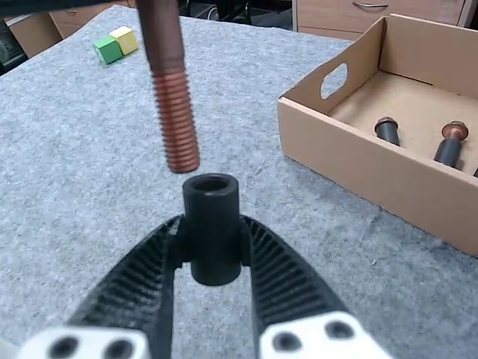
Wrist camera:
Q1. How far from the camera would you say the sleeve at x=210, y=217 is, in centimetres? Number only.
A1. 11.6

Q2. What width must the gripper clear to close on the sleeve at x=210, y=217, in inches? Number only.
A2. 0.8

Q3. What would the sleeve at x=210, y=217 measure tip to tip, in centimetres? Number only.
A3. 4.1

